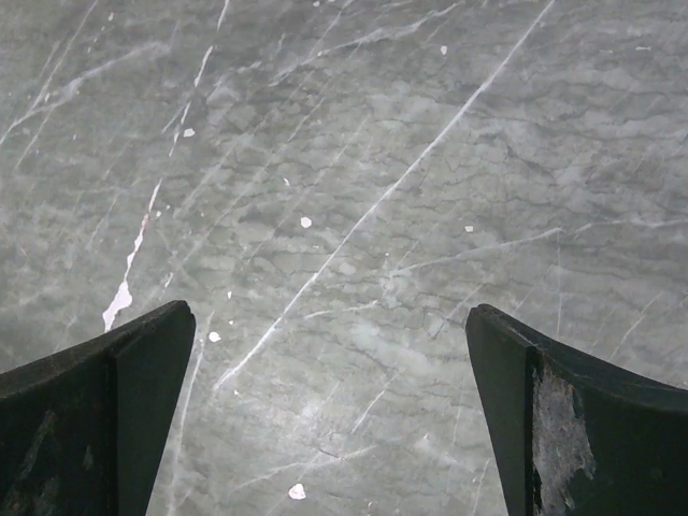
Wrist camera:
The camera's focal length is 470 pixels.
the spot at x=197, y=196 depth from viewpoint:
31.7 cm
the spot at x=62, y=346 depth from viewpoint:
34.0 cm
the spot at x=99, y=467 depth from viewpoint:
9.4 cm
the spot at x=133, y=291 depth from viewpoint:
32.5 cm
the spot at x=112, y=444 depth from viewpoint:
9.9 cm
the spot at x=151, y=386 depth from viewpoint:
11.8 cm
